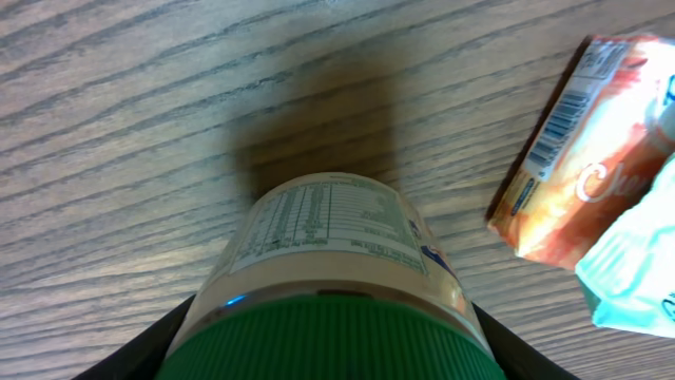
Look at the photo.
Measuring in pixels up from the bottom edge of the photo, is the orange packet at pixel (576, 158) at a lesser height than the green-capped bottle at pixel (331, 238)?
No.

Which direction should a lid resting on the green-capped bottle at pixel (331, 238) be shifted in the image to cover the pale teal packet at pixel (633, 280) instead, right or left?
Right.

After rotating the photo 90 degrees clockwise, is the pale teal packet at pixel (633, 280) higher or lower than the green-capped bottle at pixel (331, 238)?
Lower.

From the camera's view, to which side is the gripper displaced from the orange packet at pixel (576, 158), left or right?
Left.

